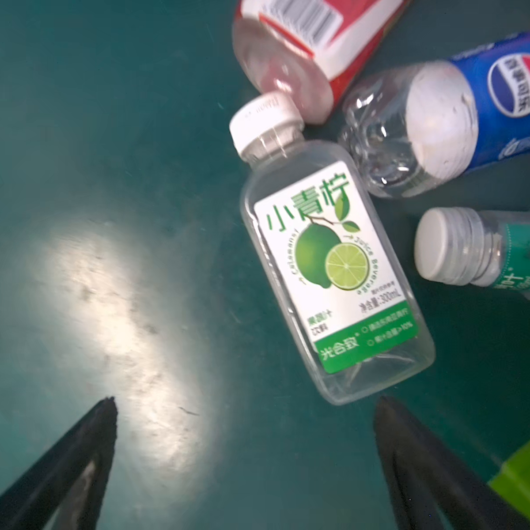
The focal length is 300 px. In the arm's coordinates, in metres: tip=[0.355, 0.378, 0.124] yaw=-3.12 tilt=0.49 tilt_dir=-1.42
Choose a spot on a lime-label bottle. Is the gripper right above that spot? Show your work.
Lime-label bottle: pixel (332, 266)
Where the gripper would land: (247, 327)
Offset right in the image ≈ 0.046 m
Offset up in the image ≈ 0.041 m
Image right, in the arm's axes = (cos(yaw), sin(yaw)) = (cos(-3.12), sin(-3.12)) = (-1.000, -0.022)
Image up, in the arm's axes = (-sin(yaw), cos(yaw)) = (0.022, -1.000)
Move = offset right × image right + offset up × image up = 0.046 × (-1.000, -0.022) + 0.041 × (0.022, -1.000) = (-0.045, -0.042) m
Target = tip + move = (0.355, 0.378) + (-0.045, -0.042) = (0.310, 0.336) m
Length of the move = √((-0.045)² + (-0.042)²) = 0.062 m
Lined up (within 0.02 m)? 0.062 ≥ 0.02, so no
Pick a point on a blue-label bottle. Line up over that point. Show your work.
Blue-label bottle: pixel (502, 92)
Where the gripper would land: (247, 327)
Offset right in the image ≈ 0.116 m
Offset up in the image ≈ 0.115 m
Image right, in the arm's axes = (cos(yaw), sin(yaw)) = (cos(-3.12), sin(-3.12)) = (-1.000, -0.022)
Image up, in the arm's axes = (-sin(yaw), cos(yaw)) = (0.022, -1.000)
Move = offset right × image right + offset up × image up = 0.116 × (-1.000, -0.022) + 0.115 × (0.022, -1.000) = (-0.113, -0.118) m
Target = tip + move = (0.355, 0.378) + (-0.113, -0.118) = (0.242, 0.260) m
Length of the move = √((-0.113)² + (-0.118)²) = 0.163 m
Lined up to begin with (within 0.02 m)? 0.163 ≥ 0.02, so no
